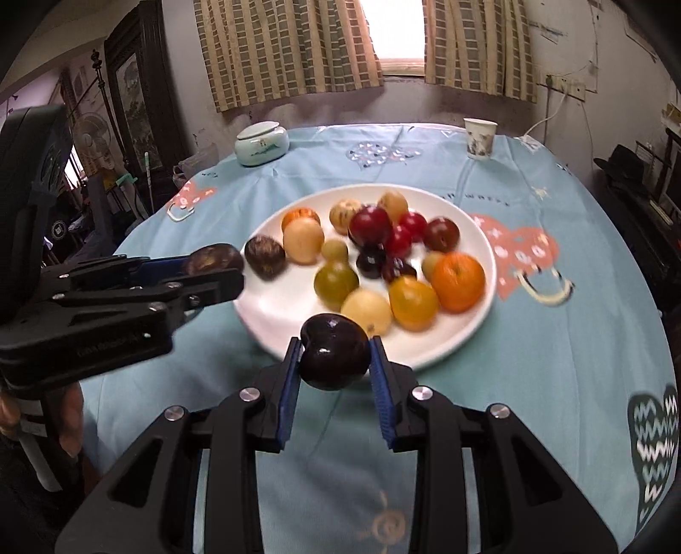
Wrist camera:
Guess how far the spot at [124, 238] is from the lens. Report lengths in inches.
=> 72.0
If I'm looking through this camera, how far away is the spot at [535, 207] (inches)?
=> 11.8
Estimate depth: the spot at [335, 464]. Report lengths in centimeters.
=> 14.6
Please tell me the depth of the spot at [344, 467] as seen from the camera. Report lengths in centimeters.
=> 14.4
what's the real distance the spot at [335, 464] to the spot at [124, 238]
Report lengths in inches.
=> 104.5
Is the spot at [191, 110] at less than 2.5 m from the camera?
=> yes
